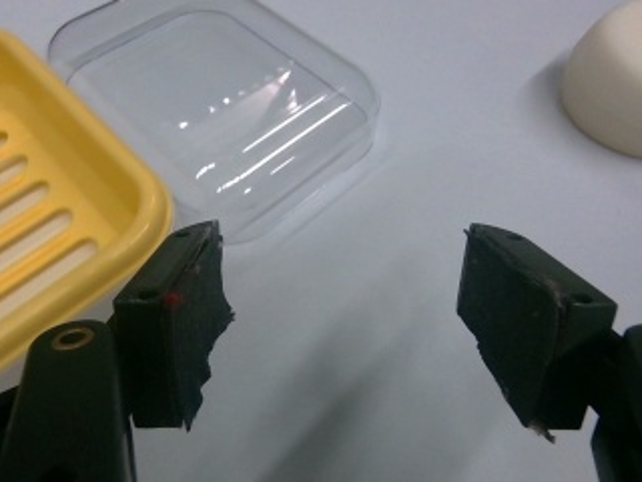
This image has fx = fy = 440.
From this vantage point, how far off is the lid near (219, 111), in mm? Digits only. 196
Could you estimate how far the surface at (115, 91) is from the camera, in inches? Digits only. 7.8
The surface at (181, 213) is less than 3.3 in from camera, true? Nope
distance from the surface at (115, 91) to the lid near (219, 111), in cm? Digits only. 5.2
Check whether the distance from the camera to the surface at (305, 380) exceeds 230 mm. Nope
